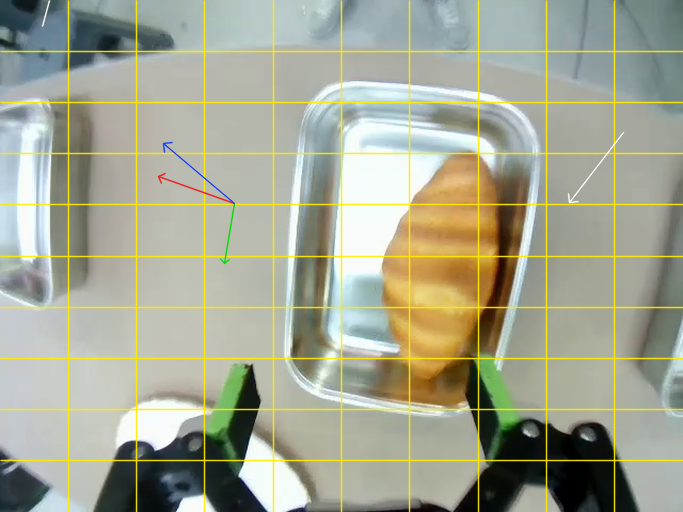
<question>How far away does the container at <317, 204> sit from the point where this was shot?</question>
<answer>23.0 cm</answer>
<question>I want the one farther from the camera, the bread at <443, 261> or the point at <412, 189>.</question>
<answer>The point at <412, 189></answer>
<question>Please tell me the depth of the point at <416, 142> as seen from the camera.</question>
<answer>23.7 cm</answer>
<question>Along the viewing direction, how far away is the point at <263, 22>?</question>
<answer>109.9 cm</answer>
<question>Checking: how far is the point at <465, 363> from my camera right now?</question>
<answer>24.6 cm</answer>
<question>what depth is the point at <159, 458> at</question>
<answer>8.9 cm</answer>
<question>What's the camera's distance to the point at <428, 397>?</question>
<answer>22.6 cm</answer>
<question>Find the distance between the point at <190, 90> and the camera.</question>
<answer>25.6 cm</answer>
